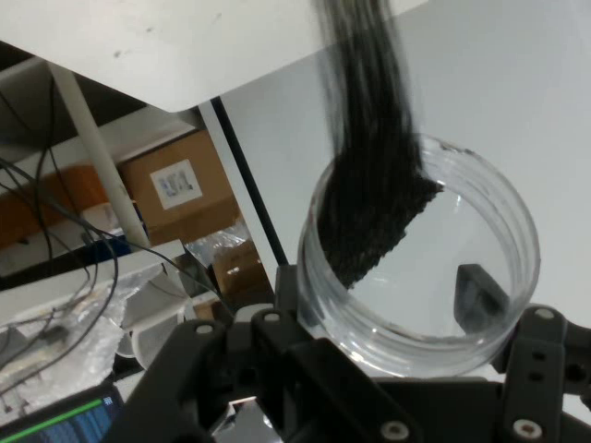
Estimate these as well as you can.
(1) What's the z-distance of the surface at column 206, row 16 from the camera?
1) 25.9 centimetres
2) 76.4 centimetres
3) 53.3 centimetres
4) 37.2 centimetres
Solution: 3)
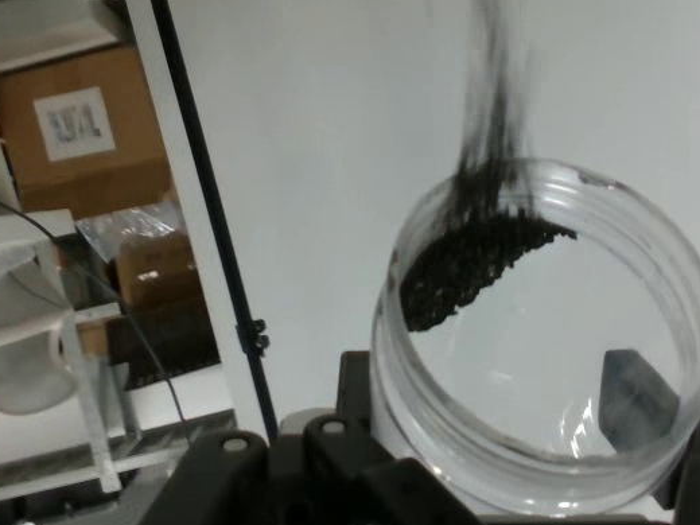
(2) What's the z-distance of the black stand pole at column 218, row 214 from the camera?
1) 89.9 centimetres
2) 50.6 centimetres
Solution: 1)
